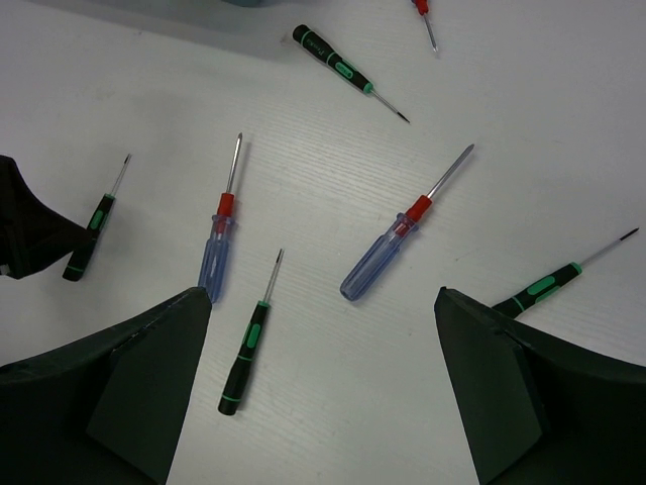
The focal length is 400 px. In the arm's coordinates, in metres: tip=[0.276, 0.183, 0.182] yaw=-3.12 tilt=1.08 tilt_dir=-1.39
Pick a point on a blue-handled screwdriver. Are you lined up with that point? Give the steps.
Blue-handled screwdriver: pixel (389, 251)
Where the gripper would land, going straight down: (387, 311)
Gap right in the picture ~ 0.005 m
Gap up in the picture ~ 0.046 m
Picture right, in the arm's axes = (cos(yaw), sin(yaw)) = (cos(-3.12), sin(-3.12)) = (-1.000, -0.022)
Picture up, in the arm's axes = (-sin(yaw), cos(yaw)) = (0.022, -1.000)
Move = gap right * picture right + gap up * picture up = 0.005 * (-1.000, -0.022) + 0.046 * (0.022, -1.000) = (-0.004, -0.046) m
Target = tip + move = (0.276, 0.183) + (-0.004, -0.046) = (0.272, 0.137) m
Distance to move = sqrt((-0.004)**2 + (-0.046)**2) = 0.046 m
Lined up (within 0.02 m)? 0.046 >= 0.02, so no
